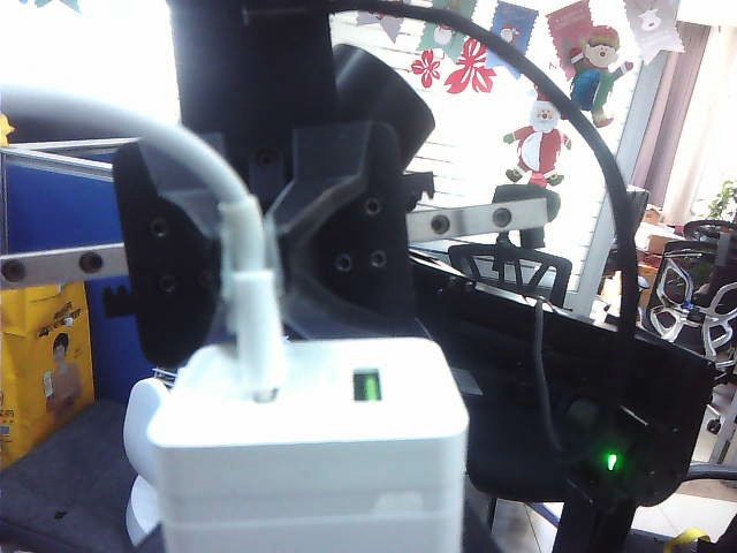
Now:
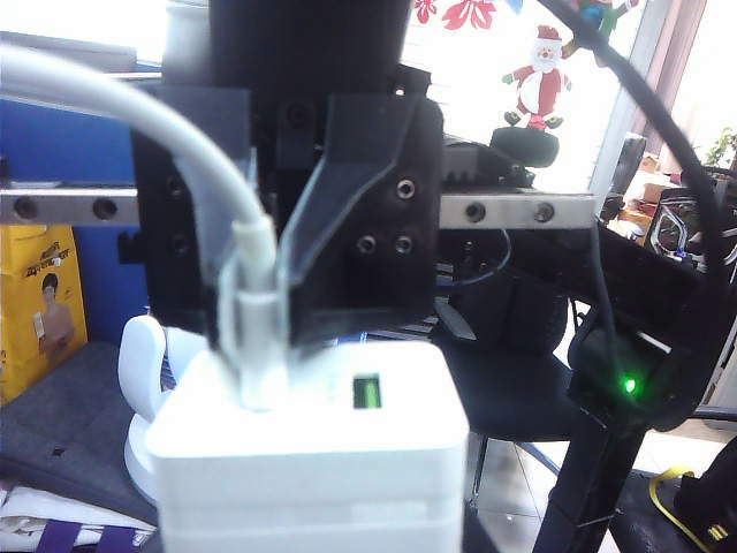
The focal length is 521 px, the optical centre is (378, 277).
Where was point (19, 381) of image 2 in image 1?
[25, 441]
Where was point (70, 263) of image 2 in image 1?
[81, 322]
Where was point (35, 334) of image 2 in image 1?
[43, 393]
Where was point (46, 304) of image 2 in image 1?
[56, 363]
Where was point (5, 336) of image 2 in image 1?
[14, 395]
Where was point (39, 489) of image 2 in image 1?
[39, 552]
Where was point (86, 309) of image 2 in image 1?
[95, 367]
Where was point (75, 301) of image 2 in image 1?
[84, 359]
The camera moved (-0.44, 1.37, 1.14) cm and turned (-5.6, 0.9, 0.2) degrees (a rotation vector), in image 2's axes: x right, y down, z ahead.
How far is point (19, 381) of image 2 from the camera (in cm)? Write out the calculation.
Match in image 1: (25, 441)
Lens distortion: small
Corrected for the turn = (25, 441) rotated by (5.6, -0.9, -0.2) degrees = (23, 389)
Disparity in y = 389 - 381 = 8 px, too small to triangulate
Depth by eye ≈ 71.7 cm
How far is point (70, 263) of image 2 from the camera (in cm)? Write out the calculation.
Match in image 1: (81, 322)
Lens distortion: small
Corrected for the turn = (81, 322) rotated by (5.6, -0.9, -0.2) degrees = (71, 272)
Disparity in y = 272 - 263 = 9 px, too small to triangulate
Depth by eye ≈ 78.2 cm
